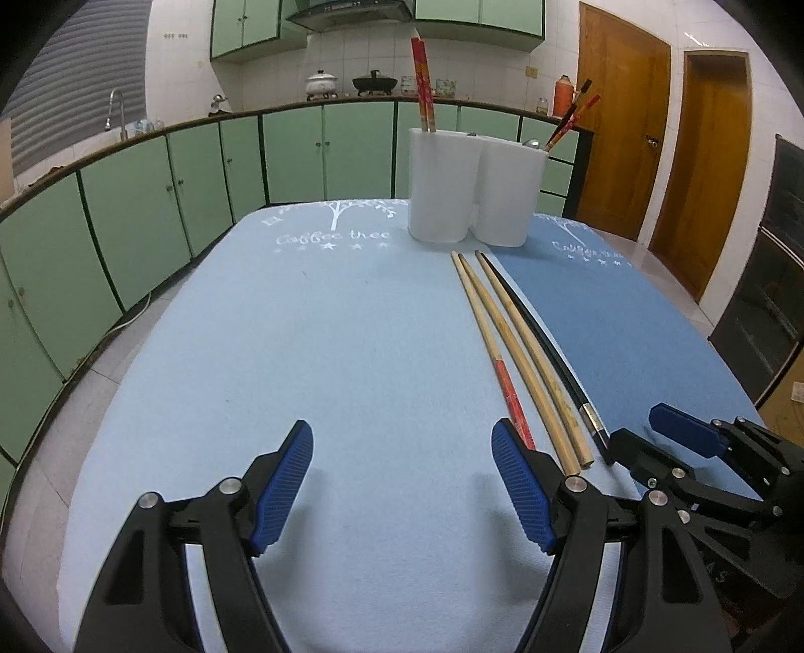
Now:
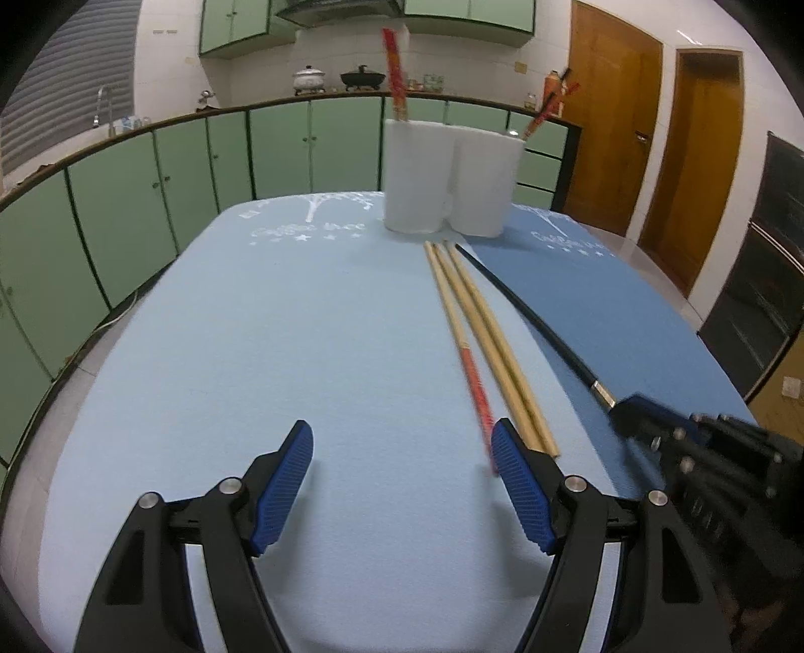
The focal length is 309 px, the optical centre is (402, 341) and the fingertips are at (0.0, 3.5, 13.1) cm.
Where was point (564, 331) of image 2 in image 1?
[581, 342]
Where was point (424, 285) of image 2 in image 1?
[451, 295]
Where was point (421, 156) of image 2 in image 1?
[447, 167]
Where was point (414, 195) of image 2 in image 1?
[441, 205]
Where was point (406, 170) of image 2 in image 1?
[433, 180]
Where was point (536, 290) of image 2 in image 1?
[559, 300]
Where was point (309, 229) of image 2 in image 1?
[334, 238]
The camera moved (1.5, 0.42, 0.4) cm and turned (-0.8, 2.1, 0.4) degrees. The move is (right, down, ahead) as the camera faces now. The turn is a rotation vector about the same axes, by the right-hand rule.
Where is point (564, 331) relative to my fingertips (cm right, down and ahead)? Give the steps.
Match in image 1: (581, 342)
Lens distortion: too large to triangulate
Depth by eye: about 21.4 cm
Right of the camera: about 12.5 cm
Down from the camera: about -0.8 cm
Offset = (right, down, depth) - fingertips = (12.5, -0.8, 21.4) - (0.0, 3.5, 13.1) = (12.5, -4.3, 8.3) cm
Would closing now pinch that exact spot? no
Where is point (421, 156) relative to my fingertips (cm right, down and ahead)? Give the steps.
Match in image 1: (447, 167)
Lens distortion: too large to triangulate
Depth by eye: about 26.4 cm
Right of the camera: about 1.9 cm
Down from the camera: about -18.2 cm
Offset = (right, down, depth) - fingertips = (1.9, -18.2, 26.4) - (0.0, 3.5, 13.1) = (1.9, -21.7, 13.3) cm
Would closing now pinch that exact spot? no
